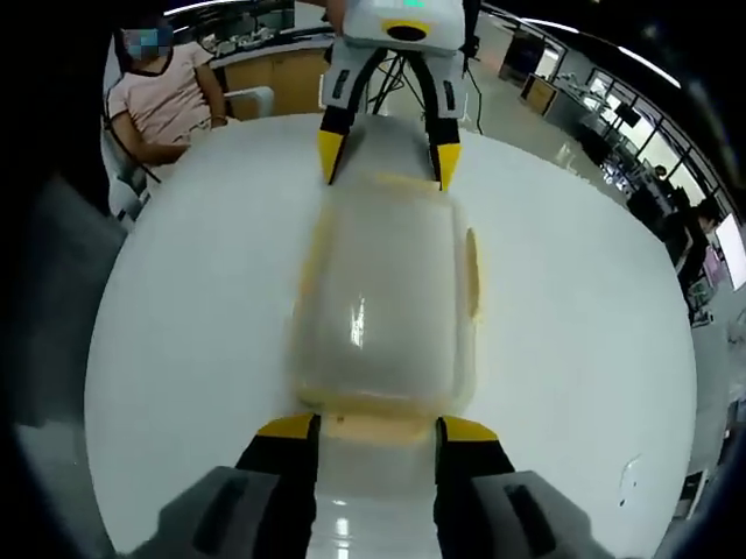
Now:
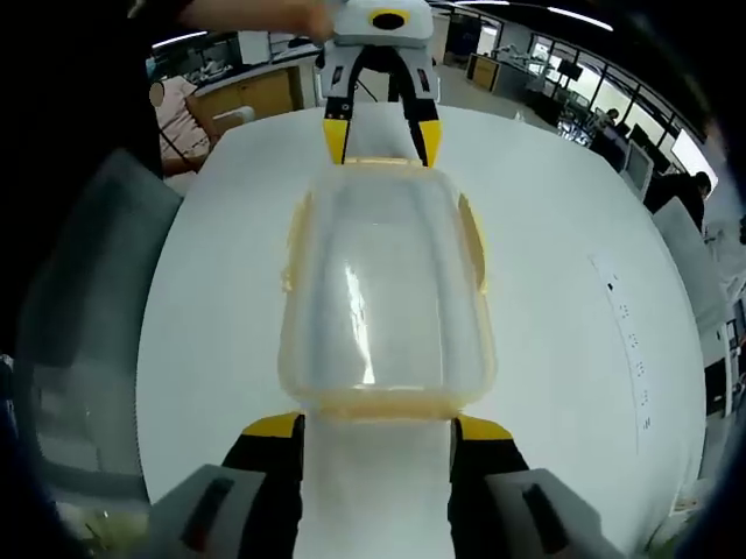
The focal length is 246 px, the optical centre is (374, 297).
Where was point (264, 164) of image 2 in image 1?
[199, 239]
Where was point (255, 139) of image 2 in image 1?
[216, 164]
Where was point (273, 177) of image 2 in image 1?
[200, 284]
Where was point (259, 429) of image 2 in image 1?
on the gripper
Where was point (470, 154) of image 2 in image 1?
[549, 278]
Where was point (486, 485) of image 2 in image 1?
on the gripper
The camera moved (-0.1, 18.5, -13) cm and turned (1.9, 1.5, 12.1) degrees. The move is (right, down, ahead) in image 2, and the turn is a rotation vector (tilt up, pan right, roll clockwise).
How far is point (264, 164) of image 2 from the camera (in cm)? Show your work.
Same point in image 1: (199, 239)
Lens distortion: too large to triangulate
Depth by eye ≈ 29.7 cm
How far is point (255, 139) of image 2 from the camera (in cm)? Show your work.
Same point in image 1: (216, 164)
Lens distortion: too large to triangulate
Depth by eye ≈ 34.2 cm
